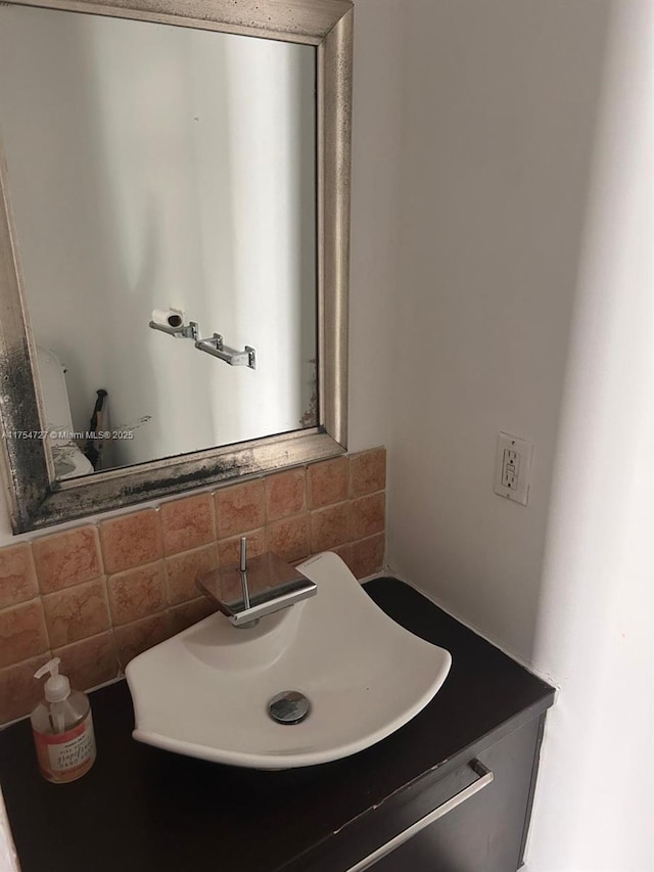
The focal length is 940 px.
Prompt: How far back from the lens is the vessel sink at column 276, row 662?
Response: 143.1 centimetres

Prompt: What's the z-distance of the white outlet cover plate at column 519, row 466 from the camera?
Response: 136.5 centimetres

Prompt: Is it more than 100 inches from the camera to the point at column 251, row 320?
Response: no

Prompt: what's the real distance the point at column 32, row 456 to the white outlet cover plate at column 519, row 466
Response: 67.9 centimetres

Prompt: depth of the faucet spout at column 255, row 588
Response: 139.8 centimetres

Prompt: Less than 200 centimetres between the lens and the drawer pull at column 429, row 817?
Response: yes

